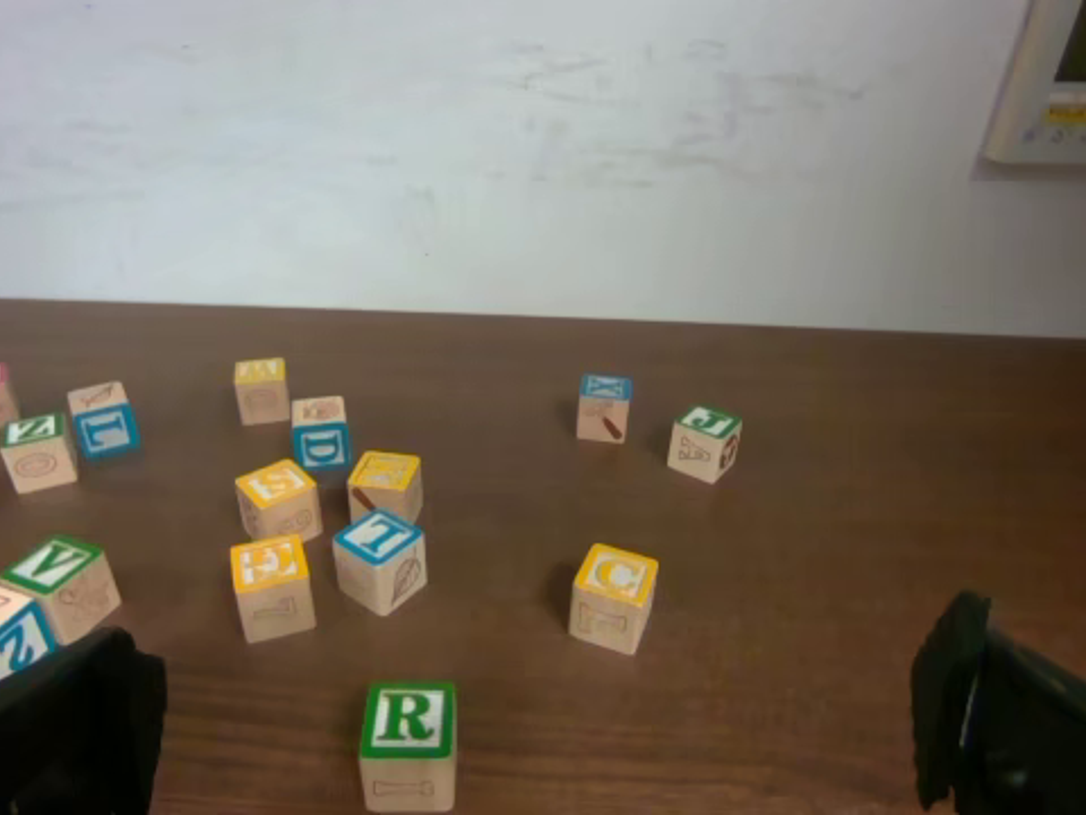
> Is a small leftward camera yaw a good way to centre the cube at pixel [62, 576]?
yes
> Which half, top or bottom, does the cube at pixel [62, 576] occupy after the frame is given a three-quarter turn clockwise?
bottom
